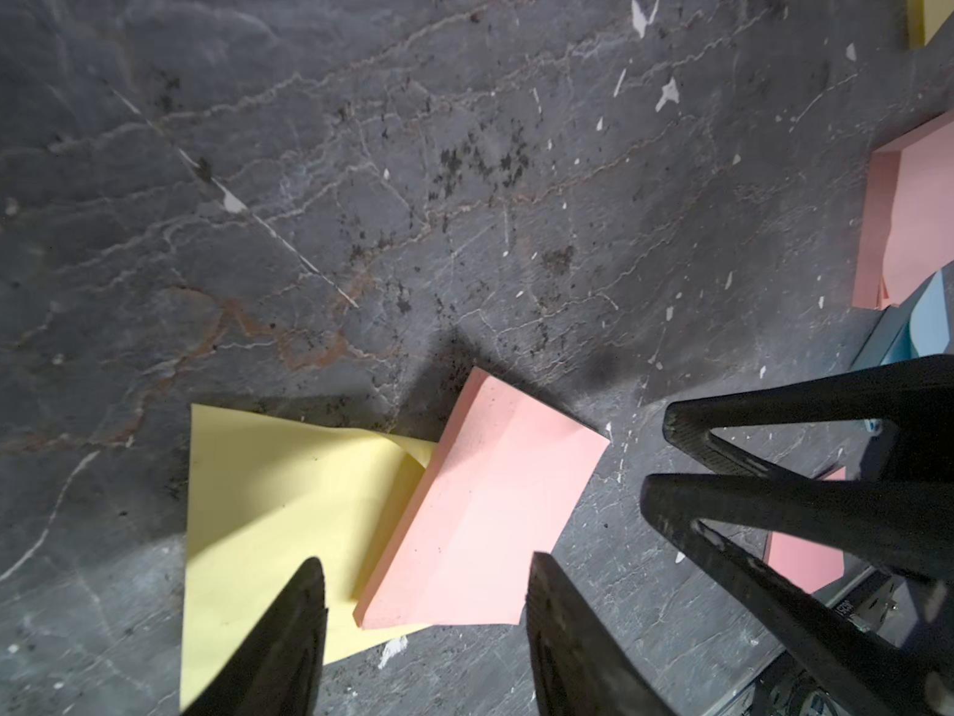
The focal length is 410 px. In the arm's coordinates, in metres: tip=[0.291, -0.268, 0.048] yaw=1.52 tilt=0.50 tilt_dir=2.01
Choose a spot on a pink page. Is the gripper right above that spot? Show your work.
Pink page: at (516, 458)
Spot straight below the gripper: (392, 526)
Offset right in the picture ≈ 0.040 m
Offset up in the picture ≈ 0.011 m
Picture right, in the arm's axes = (cos(yaw), sin(yaw)) = (cos(1.52), sin(1.52)) = (0.051, 0.999)
Picture up, in the arm's axes = (-sin(yaw), cos(yaw)) = (-0.999, 0.051)
Move = offset right × picture right + offset up × picture up = 0.040 × (0.051, 0.999) + 0.011 × (-0.999, 0.051) = (-0.009, 0.041) m
Target = tip + move = (0.291, -0.268) + (-0.009, 0.041) = (0.282, -0.227) m
Distance to move = √((-0.009)² + 0.041²) = 0.042 m
Lined up (within 0.02 m)? 0.042 ≥ 0.02, so no
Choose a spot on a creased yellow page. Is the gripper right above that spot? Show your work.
Creased yellow page: at (296, 491)
Spot straight below the gripper: (392, 526)
Offset right in the picture ≈ -0.024 m
Offset up in the picture ≈ 0.013 m
Picture right, in the arm's axes = (cos(yaw), sin(yaw)) = (cos(1.52), sin(1.52)) = (0.051, 0.999)
Picture up, in the arm's axes = (-sin(yaw), cos(yaw)) = (-0.999, 0.051)
Move = offset right × picture right + offset up × picture up = -0.024 × (0.051, 0.999) + 0.013 × (-0.999, 0.051) = (-0.014, -0.023) m
Target = tip + move = (0.291, -0.268) + (-0.014, -0.023) = (0.277, -0.291) m
Distance to move = √((-0.014)² + (-0.023)²) = 0.027 m
Lined up (within 0.02 m)? 0.027 ≥ 0.02, so no
